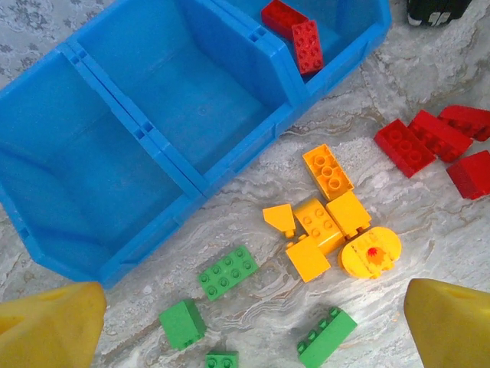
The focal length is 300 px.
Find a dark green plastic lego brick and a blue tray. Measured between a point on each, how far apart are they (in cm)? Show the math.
Dark green plastic lego brick: at (237, 266), depth ~ 33.3 cm
Blue tray: at (158, 101), depth ~ 43.4 cm
Offset across the image ~ 24.1 cm
Depth offset = 43.4 - 33.3 = 10.1 cm
Total distance = sqrt(offset across the image**2 + depth offset**2) = sqrt(24.1**2 + 10.1**2) = 26.1 cm
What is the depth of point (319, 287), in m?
0.332
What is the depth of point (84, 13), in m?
0.437
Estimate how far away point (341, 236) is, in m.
0.328
